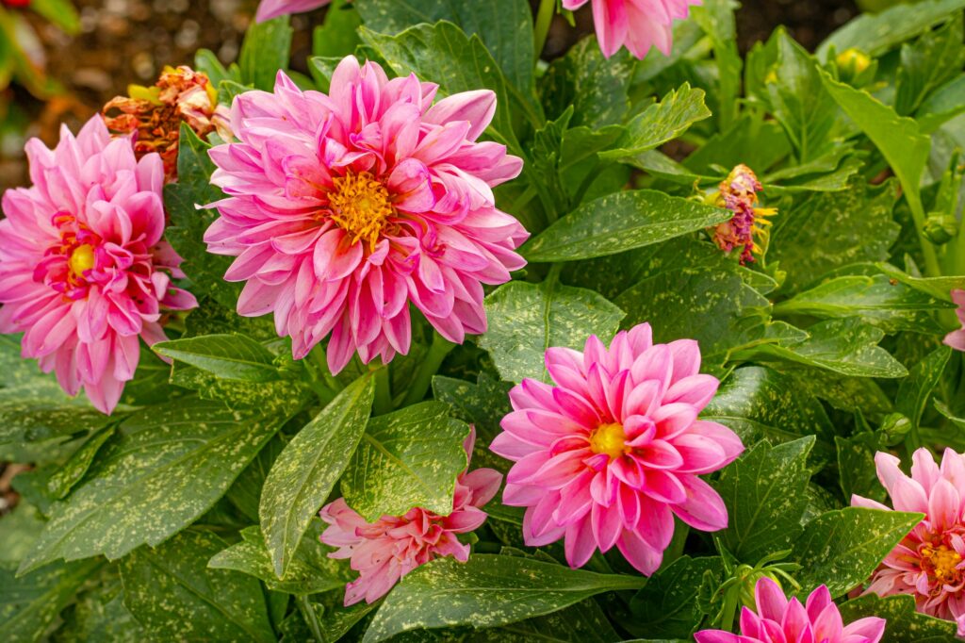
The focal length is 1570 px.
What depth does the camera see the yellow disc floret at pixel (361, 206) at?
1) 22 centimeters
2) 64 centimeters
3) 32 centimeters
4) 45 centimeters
4
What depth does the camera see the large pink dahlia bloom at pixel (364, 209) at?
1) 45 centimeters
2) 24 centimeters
1
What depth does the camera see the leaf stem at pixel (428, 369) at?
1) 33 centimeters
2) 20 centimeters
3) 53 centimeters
3
